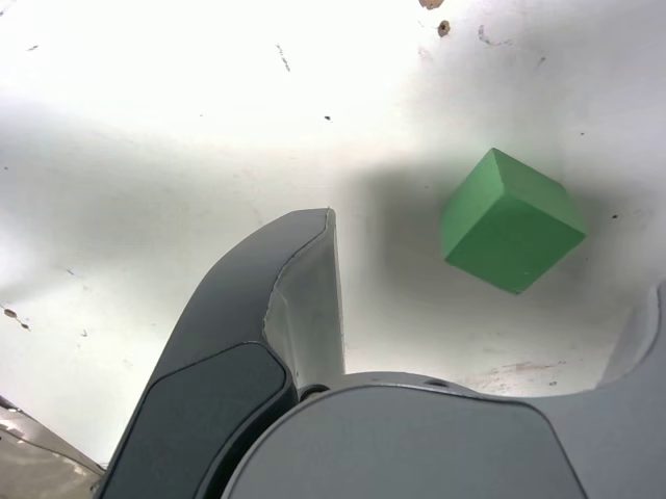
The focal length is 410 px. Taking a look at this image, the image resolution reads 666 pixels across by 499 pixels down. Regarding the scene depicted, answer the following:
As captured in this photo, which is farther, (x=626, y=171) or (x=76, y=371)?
(x=76, y=371)

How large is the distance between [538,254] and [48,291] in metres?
0.340

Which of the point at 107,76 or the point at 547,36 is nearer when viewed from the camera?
the point at 547,36

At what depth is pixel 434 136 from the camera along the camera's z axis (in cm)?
18.4

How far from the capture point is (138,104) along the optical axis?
20.1 cm

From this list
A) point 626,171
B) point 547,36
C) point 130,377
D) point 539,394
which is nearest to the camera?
point 547,36

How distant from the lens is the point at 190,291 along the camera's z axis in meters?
0.282

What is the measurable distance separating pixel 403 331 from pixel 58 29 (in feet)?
0.806

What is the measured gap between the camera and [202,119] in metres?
0.200

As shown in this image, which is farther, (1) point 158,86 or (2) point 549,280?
(2) point 549,280

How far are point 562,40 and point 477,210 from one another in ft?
0.231

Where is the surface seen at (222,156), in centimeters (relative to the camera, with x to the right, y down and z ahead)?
(-5.6, -4.9, 21.1)

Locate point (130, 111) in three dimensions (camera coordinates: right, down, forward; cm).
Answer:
(-10.1, -7.0, 20.4)

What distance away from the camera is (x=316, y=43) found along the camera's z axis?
6.63 inches

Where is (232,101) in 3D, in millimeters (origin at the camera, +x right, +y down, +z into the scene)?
(-46, -70, 191)

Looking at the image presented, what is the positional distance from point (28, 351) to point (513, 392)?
0.427 m

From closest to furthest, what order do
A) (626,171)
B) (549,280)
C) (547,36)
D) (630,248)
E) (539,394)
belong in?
(547,36) < (626,171) < (630,248) < (549,280) < (539,394)

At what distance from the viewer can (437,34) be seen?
6.24 inches

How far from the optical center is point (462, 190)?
19.2cm

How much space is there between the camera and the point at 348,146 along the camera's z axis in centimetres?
19.4

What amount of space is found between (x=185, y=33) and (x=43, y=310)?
27.5 centimetres

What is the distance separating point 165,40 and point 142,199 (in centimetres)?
9.5

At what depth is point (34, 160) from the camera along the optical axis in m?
0.236
